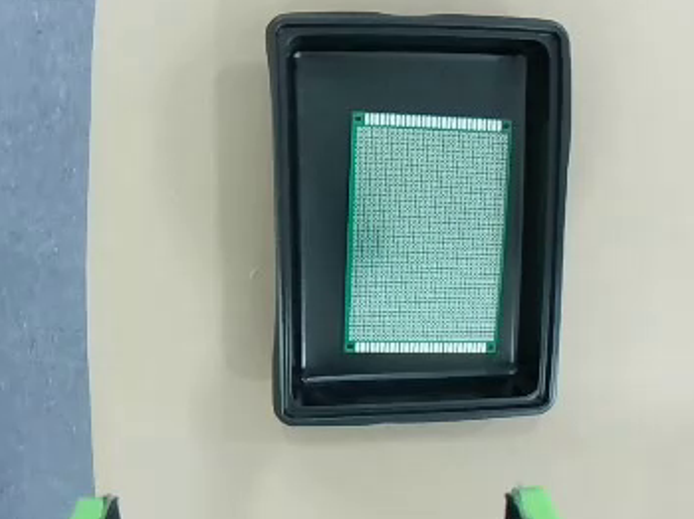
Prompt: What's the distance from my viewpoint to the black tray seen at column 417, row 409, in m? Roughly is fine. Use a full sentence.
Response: The picture puts the black tray seen at column 417, row 409 at a depth of 0.34 m.

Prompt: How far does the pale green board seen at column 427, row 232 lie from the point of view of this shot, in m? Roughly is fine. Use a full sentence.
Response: The depth of the pale green board seen at column 427, row 232 is 0.35 m.

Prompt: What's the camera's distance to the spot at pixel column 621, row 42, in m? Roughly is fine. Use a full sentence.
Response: The spot at pixel column 621, row 42 sits 0.34 m from the camera.

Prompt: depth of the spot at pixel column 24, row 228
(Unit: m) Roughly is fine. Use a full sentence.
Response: By my estimate, the spot at pixel column 24, row 228 is 1.19 m from the camera.

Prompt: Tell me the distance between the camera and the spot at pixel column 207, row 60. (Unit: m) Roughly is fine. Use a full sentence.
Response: The range from the camera to the spot at pixel column 207, row 60 is 0.33 m.

